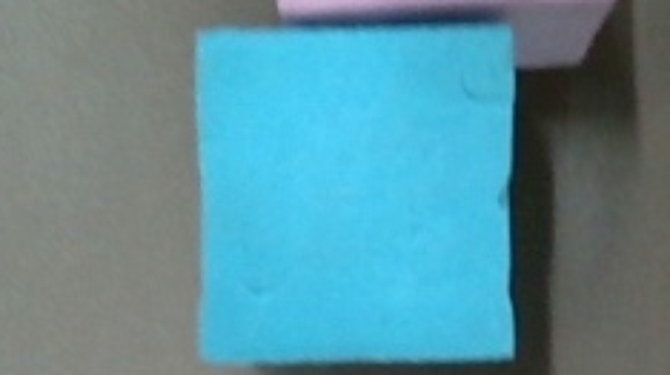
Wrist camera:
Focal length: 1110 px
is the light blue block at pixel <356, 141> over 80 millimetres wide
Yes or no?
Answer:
No
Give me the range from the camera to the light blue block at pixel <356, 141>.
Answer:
Approximately 205 millimetres
